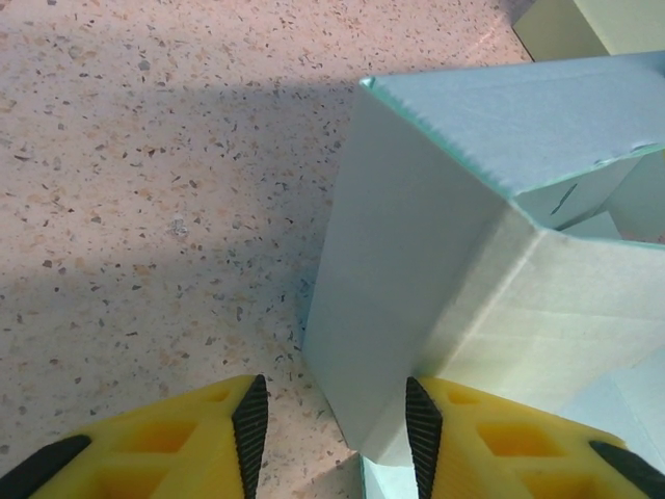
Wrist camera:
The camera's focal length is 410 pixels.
Subtracting the depth of point x=479, y=260 from that of point x=51, y=176 gives 6.5 cm.
